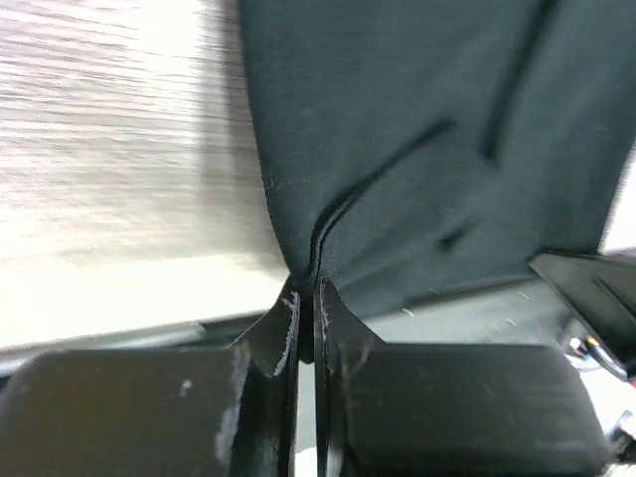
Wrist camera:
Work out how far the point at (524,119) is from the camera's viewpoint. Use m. 0.200 meters.
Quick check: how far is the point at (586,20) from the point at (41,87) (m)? 0.230 meters.
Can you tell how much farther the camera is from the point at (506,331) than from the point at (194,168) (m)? 0.186 meters.
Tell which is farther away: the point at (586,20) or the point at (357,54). The point at (586,20).
